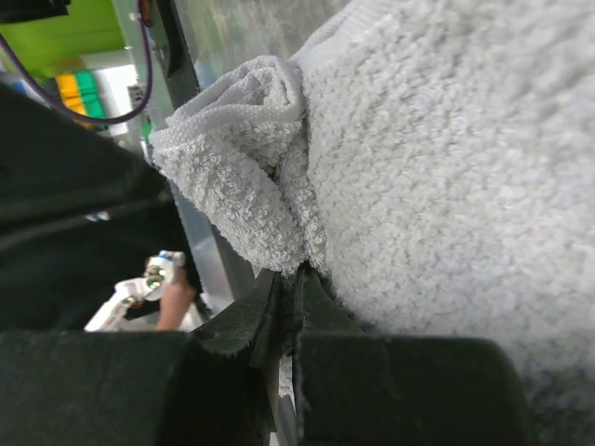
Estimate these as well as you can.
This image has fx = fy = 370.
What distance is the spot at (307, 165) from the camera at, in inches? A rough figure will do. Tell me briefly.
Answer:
The z-distance from the camera to the spot at (307, 165) is 5 inches.
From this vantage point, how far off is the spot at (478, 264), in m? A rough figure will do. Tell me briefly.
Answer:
Seen from the camera, the spot at (478, 264) lies at a depth of 0.07 metres.
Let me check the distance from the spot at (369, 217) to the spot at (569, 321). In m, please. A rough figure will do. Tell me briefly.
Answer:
A string stretched from the spot at (369, 217) to the spot at (569, 321) would measure 0.05 metres.
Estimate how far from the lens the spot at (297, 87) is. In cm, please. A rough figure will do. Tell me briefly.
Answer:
From the lens, the spot at (297, 87) is about 11 centimetres away.
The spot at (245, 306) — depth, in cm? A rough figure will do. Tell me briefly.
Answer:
From the viewpoint of this photo, the spot at (245, 306) is 9 centimetres away.
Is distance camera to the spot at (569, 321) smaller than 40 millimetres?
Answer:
No
